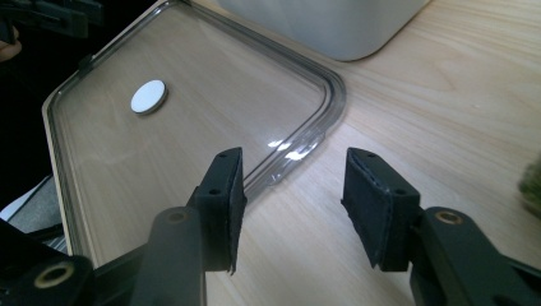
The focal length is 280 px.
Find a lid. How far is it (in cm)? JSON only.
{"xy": [249, 97], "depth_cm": 19.9}
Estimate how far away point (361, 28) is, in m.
0.154
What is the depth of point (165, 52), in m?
0.282
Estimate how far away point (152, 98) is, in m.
0.237
